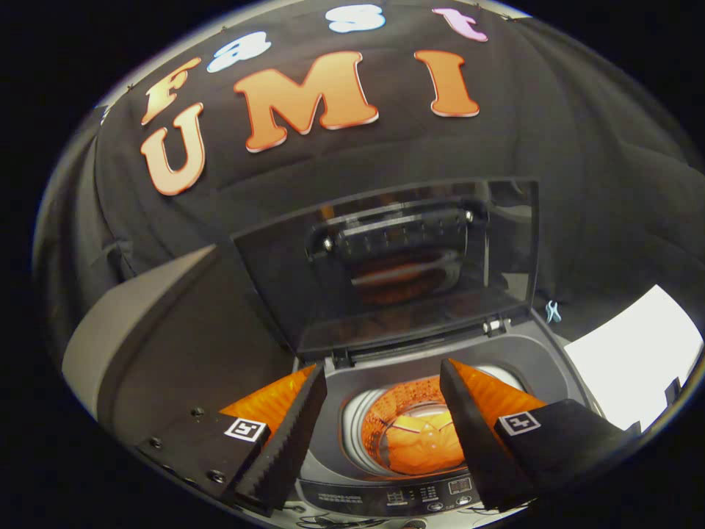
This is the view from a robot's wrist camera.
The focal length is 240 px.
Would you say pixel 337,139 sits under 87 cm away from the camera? yes
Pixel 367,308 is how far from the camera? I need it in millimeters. around 314 mm
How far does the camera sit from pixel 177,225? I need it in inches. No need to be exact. around 28 in
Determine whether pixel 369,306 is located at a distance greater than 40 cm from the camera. no
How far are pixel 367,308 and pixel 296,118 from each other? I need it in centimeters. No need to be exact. around 59 cm
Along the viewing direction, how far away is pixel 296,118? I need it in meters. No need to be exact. around 0.52 m
